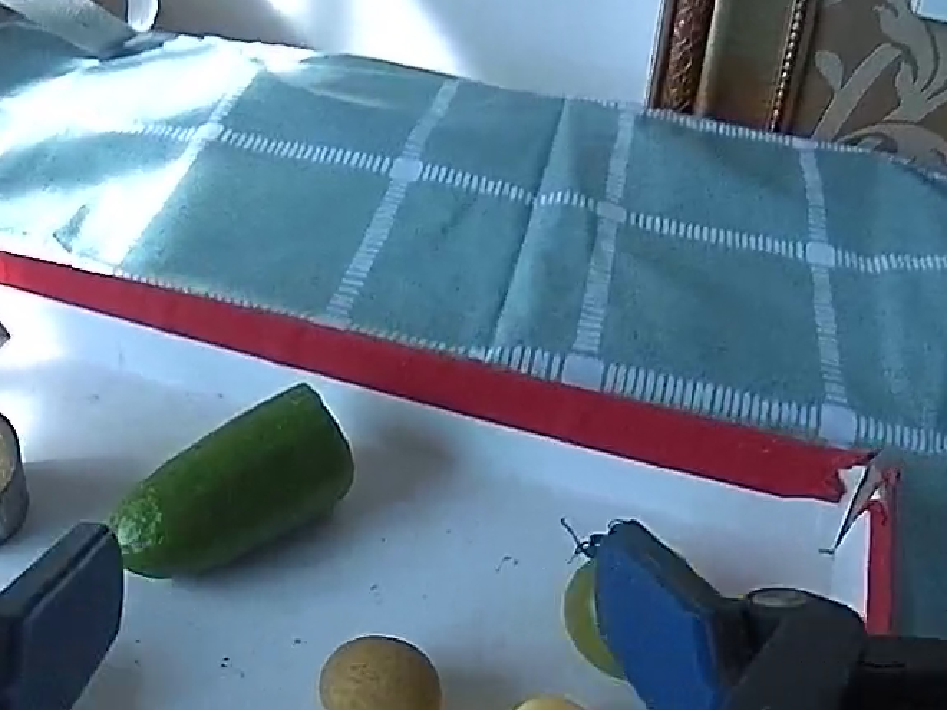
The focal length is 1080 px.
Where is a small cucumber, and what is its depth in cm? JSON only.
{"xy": [270, 474], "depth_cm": 27.9}
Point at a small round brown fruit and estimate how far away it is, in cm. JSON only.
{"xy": [382, 687], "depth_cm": 23.5}
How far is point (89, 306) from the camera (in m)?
0.348
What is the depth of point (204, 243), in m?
0.409
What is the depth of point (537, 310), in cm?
37.8
